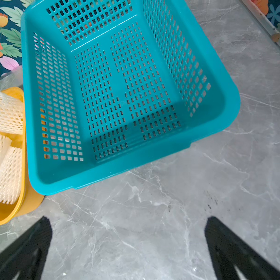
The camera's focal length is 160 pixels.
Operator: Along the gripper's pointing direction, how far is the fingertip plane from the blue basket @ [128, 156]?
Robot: approx. 3.3 inches
